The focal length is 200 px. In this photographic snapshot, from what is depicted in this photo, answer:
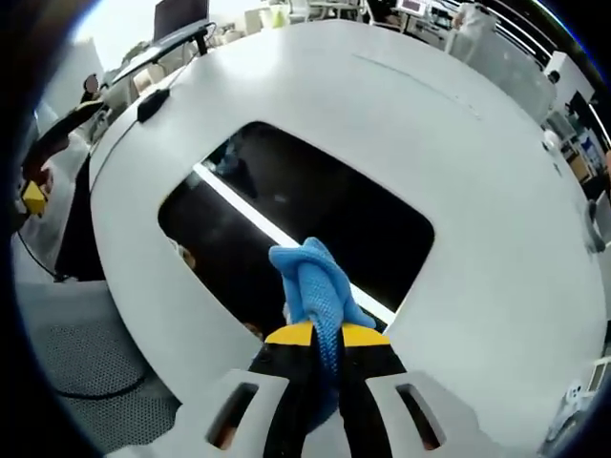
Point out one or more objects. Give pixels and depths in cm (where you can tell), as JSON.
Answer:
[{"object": "mirror", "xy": [286, 205]}, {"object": "blue cloth", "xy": [311, 282], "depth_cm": 11.7}]

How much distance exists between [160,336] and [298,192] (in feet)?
0.600

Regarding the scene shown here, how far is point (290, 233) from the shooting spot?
0.153 meters

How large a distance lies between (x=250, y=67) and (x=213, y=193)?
12.32 inches

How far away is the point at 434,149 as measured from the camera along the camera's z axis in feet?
0.652

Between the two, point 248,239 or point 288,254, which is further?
point 248,239

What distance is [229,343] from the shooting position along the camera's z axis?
12.7 cm

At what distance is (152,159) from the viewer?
19.3cm

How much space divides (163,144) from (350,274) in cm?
29.3

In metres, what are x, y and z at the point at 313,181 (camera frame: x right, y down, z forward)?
(-0.004, -0.045, 0.170)

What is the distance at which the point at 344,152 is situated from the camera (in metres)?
0.189

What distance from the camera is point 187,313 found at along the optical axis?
132 mm

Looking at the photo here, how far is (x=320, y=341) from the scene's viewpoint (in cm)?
9.1

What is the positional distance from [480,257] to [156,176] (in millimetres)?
374

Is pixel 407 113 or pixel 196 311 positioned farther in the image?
pixel 407 113

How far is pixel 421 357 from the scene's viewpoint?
123mm

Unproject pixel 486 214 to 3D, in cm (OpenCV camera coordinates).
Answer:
(19.2, -2.3, 17.0)
